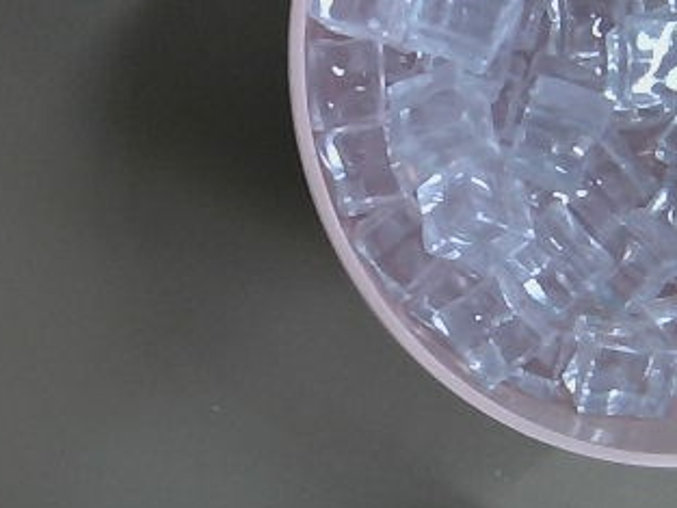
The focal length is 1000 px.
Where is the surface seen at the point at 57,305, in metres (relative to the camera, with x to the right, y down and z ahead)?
(-0.091, 0.017, 0.320)

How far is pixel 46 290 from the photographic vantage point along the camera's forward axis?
319 mm

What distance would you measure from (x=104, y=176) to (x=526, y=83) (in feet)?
0.443

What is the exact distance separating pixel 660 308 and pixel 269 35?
0.150m

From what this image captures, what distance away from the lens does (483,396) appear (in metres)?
0.245

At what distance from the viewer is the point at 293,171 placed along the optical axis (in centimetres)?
33.5

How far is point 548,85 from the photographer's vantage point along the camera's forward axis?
0.934ft

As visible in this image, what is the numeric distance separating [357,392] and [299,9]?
146mm

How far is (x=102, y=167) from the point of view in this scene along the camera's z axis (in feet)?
1.055

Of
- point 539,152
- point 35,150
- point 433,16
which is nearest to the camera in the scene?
point 433,16

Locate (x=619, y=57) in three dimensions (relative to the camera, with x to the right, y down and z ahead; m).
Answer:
(0.080, -0.056, 0.293)

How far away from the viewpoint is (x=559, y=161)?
0.945 ft

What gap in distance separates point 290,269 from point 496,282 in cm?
8.4

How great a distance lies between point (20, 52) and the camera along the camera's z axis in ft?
1.039

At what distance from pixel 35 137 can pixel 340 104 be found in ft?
0.366

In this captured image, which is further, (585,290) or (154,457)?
(154,457)

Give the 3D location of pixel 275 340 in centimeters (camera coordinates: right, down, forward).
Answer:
(-2.1, 2.9, 33.2)

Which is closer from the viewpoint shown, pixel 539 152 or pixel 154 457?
pixel 539 152

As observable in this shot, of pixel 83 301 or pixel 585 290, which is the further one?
pixel 83 301

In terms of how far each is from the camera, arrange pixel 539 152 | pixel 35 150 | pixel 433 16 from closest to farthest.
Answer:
pixel 433 16, pixel 539 152, pixel 35 150

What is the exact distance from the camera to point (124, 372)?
1.062 feet

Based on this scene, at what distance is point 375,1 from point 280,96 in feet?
0.266

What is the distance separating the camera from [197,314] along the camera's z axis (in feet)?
1.074
